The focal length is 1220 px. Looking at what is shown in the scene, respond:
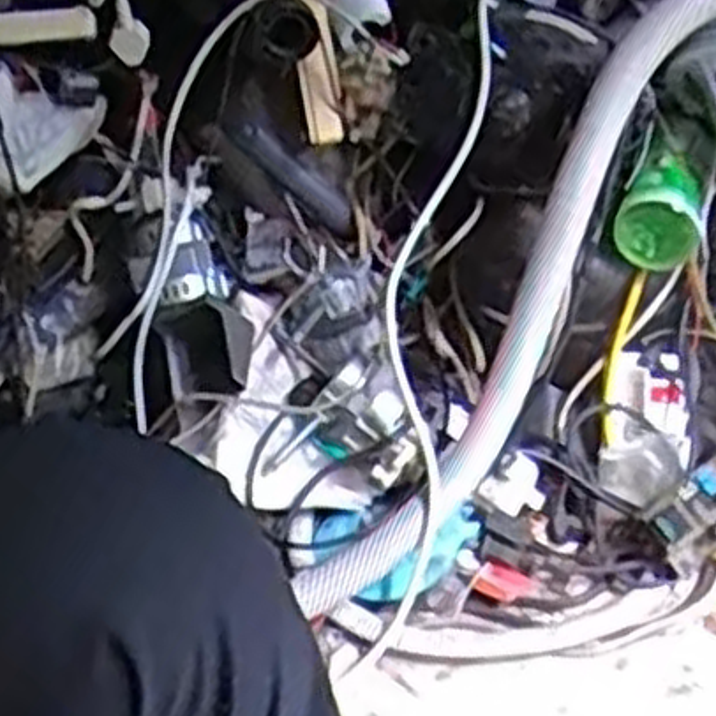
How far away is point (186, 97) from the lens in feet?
3.592

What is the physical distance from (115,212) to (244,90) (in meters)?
0.164

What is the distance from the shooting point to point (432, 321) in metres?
1.129

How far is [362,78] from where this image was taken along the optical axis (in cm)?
108.3

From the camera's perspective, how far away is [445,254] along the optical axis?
110.4cm

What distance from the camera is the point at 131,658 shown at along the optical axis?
1.081ft

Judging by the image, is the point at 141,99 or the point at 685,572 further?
the point at 141,99

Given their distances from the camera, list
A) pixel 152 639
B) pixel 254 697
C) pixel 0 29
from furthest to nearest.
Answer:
pixel 0 29 → pixel 254 697 → pixel 152 639

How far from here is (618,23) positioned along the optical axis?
3.625ft

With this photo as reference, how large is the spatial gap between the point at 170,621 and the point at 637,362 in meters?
0.795

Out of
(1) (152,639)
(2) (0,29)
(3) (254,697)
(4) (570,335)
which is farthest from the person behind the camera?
(4) (570,335)

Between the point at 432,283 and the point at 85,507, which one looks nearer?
the point at 85,507

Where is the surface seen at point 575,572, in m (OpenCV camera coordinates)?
(0.174, 0.171, 1.006)

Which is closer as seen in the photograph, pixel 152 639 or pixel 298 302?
pixel 152 639

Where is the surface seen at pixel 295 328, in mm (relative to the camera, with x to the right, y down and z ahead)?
(-55, -26, 1077)

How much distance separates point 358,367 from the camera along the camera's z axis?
104.7cm

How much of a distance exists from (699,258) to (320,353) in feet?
1.081

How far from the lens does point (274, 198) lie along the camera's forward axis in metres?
1.117

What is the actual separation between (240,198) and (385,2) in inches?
8.80

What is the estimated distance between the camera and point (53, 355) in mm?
1067

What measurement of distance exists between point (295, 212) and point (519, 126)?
216mm

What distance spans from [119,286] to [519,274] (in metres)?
0.351

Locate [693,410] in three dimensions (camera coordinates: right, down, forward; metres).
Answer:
(0.287, 0.044, 1.066)
